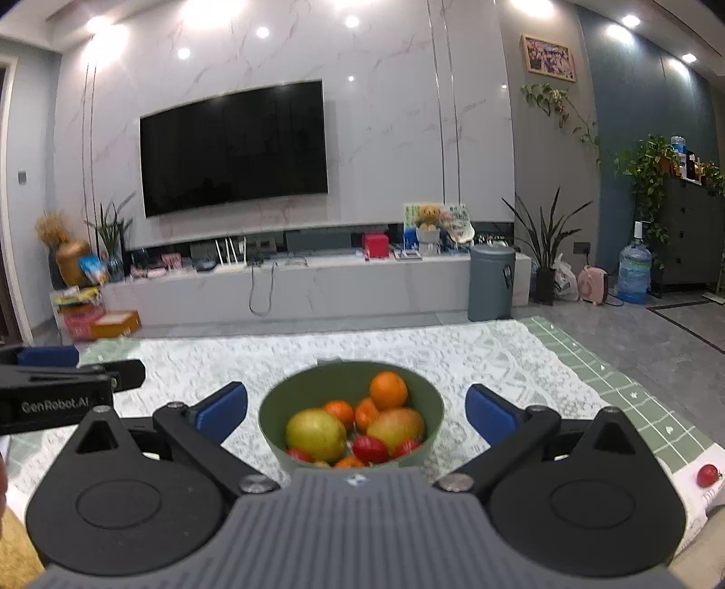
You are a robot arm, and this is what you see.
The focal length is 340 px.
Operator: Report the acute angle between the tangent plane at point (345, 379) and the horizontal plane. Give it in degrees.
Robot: 65
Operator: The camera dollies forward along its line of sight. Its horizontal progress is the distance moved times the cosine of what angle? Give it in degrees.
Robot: 18
